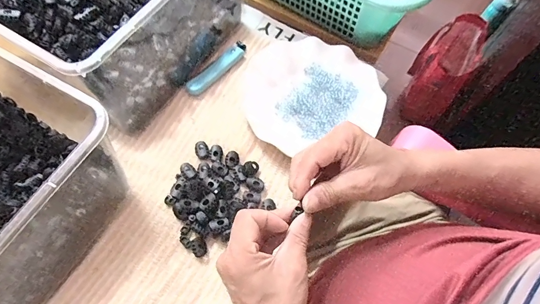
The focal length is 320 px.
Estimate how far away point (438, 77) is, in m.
0.882
